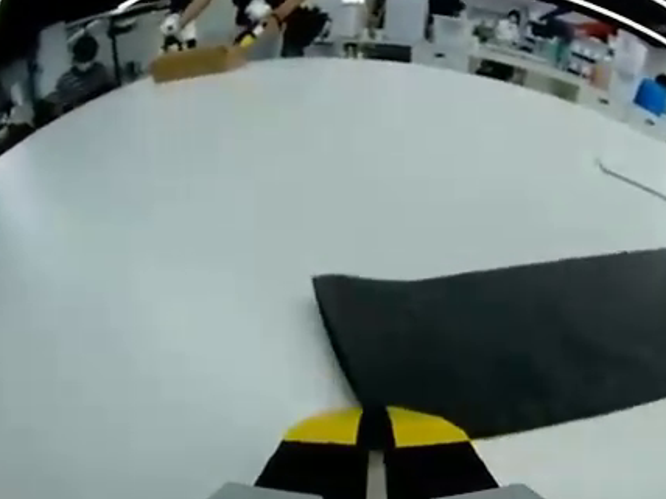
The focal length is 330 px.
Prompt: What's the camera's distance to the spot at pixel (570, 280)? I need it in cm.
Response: 17.3 cm

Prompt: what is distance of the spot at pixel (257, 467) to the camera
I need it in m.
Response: 0.106 m

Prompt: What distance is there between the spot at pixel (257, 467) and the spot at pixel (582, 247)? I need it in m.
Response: 0.257 m

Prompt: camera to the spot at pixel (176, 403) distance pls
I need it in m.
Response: 0.127 m

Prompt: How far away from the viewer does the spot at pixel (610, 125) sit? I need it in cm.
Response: 57.8 cm

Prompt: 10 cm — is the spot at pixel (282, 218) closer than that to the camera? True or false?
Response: False

